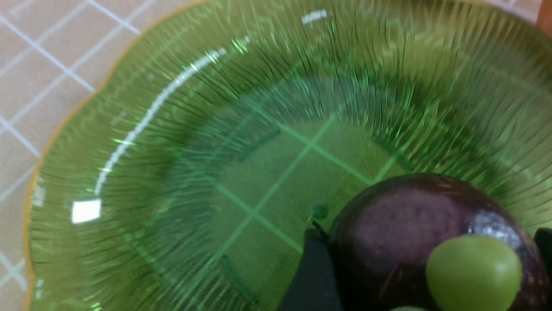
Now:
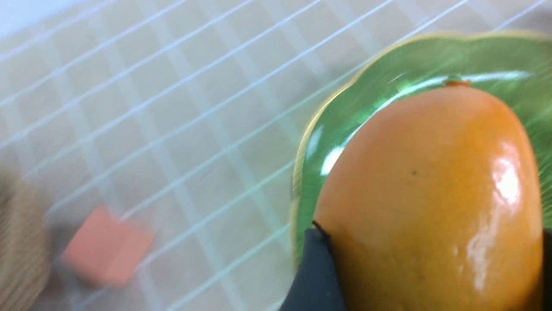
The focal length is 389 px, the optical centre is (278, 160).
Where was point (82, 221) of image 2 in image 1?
out of view
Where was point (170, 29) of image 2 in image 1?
out of view
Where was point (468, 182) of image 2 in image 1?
moved
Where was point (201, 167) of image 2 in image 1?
out of view
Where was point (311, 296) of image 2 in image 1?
on the gripper
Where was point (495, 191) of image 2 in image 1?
moved
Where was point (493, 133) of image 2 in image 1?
moved
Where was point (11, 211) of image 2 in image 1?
out of view
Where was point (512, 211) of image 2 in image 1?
moved
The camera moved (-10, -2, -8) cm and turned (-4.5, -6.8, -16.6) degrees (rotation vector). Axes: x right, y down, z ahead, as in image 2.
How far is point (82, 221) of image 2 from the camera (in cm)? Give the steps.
Match in image 1: out of view, so can't triangulate
Depth by eye ≈ 30.3 cm
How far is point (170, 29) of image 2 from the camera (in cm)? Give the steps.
Match in image 1: out of view, so can't triangulate
Depth by eye ≈ 37.3 cm
